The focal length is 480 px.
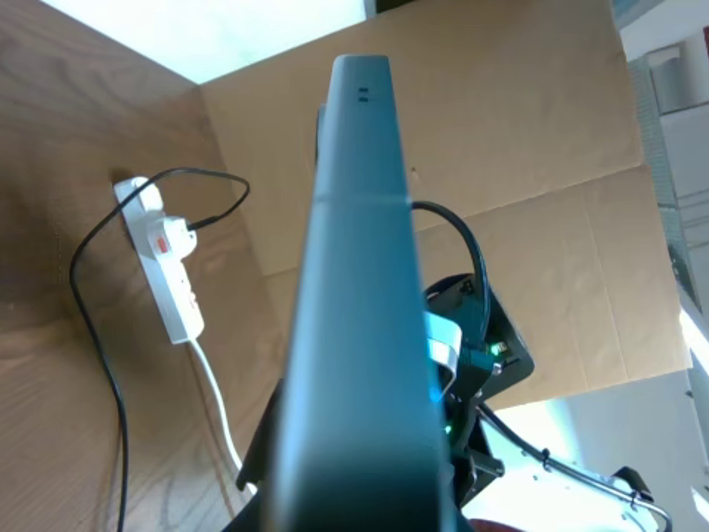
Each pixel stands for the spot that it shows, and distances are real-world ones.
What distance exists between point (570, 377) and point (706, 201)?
2779mm

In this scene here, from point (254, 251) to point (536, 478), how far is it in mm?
773

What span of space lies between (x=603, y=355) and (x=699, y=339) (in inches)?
103.98

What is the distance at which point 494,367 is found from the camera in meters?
0.28

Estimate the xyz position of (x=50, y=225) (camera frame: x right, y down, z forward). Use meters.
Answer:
(-0.285, -0.038, 0.443)

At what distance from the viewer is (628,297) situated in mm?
931

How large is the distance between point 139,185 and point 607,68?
2.648ft

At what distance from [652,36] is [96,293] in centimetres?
328.5

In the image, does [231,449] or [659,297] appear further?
[659,297]

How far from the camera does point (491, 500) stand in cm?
33.0

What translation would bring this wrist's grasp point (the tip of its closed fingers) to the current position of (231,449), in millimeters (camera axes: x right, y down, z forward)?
(-167, 218, 557)

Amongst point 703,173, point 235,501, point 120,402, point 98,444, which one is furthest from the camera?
point 703,173

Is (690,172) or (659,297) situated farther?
(690,172)

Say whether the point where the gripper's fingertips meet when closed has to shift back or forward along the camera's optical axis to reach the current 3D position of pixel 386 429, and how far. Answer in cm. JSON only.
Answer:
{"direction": "back", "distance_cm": 4.1}

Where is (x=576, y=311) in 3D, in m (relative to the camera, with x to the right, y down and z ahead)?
(0.436, 0.089, 0.946)

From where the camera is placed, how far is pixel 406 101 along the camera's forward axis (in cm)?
91.4

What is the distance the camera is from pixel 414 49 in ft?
2.93

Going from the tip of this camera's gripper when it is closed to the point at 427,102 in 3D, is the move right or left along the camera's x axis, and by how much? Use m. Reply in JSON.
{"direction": "right", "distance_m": 0.140}

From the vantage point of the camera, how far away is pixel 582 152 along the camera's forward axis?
89.1 cm

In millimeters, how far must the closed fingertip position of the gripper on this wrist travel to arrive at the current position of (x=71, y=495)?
394

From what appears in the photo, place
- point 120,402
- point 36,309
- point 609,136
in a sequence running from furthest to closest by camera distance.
point 609,136 > point 120,402 > point 36,309

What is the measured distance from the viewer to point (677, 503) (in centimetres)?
364.5

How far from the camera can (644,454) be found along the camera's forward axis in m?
3.62

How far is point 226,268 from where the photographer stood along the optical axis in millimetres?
844

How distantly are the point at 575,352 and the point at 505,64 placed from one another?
571 mm

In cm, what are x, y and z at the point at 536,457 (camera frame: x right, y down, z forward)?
(13.8, 14.5, 36.3)
